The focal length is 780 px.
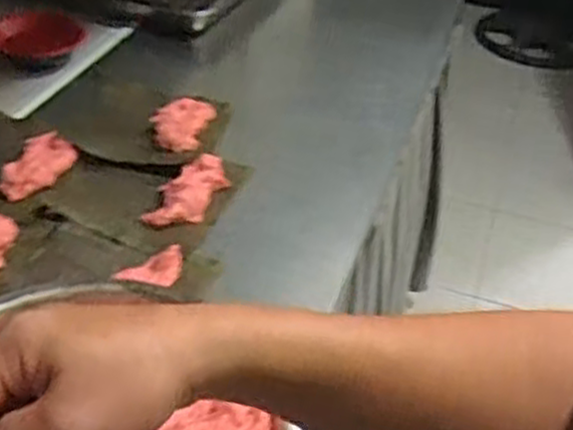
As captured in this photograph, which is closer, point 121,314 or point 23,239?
point 121,314

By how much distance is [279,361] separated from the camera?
37.8cm

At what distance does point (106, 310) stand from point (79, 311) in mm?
13

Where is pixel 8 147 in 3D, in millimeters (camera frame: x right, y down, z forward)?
(-326, -80, 920)

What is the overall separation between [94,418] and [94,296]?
29.3 cm

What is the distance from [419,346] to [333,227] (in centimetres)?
60.6

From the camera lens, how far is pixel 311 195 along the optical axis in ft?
3.179

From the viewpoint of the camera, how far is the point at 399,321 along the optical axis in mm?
412

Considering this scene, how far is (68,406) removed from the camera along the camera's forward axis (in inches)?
13.68

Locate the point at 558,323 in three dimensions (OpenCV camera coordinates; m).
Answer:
(0.145, 0.058, 0.414)

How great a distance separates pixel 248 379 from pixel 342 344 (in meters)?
0.051

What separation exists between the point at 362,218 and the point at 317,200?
9.2 cm

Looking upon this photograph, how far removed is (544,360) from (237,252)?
50.2 centimetres

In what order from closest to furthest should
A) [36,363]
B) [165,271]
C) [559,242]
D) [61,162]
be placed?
[36,363] → [165,271] → [61,162] → [559,242]

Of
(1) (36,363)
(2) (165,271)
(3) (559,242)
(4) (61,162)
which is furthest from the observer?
(3) (559,242)

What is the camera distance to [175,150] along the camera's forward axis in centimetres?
99.1

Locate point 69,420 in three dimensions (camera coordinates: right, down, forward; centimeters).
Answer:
(-9.6, 9.1, 34.6)

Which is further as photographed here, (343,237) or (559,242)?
(559,242)

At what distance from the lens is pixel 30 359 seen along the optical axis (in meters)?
0.357

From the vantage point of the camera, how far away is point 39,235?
84.8 centimetres

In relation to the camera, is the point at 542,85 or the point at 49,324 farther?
the point at 542,85

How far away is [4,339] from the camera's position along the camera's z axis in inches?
14.38

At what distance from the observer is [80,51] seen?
46.45 inches
